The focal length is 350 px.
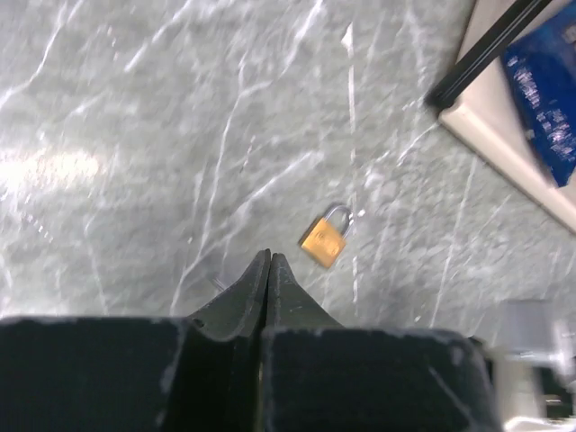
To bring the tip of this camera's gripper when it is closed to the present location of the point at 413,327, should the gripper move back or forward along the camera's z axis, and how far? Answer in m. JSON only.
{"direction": "back", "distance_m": 0.074}

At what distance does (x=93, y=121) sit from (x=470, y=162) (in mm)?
389

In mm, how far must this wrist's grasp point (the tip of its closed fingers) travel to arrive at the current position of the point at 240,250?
140

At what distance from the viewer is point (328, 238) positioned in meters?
0.31

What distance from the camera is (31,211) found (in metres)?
0.22

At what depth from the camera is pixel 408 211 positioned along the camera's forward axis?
14.57 inches

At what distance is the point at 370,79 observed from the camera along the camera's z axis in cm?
33.8

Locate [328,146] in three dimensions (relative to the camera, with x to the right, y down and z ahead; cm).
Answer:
(3.8, -6.5, 32.0)

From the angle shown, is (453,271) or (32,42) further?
(453,271)

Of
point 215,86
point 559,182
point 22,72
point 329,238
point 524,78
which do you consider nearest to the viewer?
point 22,72

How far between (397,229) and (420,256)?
0.05 metres

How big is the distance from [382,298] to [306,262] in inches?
8.70

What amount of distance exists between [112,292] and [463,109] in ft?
1.17

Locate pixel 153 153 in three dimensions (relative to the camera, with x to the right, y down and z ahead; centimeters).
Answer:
(-9.5, -4.6, 25.1)

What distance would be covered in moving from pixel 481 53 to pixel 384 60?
0.09 m

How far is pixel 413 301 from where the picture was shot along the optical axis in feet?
0.30

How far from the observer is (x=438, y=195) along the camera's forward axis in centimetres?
39.1

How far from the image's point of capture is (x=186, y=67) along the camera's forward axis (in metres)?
0.26

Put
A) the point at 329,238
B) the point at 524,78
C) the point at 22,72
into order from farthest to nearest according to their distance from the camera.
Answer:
the point at 524,78
the point at 329,238
the point at 22,72

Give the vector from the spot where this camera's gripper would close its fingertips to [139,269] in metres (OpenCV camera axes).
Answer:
(-0.099, 0.019, 0.101)

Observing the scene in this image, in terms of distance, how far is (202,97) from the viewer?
265 millimetres

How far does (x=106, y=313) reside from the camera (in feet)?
0.27

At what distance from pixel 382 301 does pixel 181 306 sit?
0.07 meters

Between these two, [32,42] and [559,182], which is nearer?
[32,42]

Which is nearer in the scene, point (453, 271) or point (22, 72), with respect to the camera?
point (22, 72)

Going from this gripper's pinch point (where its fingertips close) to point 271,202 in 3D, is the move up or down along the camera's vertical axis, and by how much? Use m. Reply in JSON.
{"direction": "up", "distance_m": 0.031}

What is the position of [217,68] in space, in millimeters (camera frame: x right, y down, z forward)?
(-53, -115, 269)
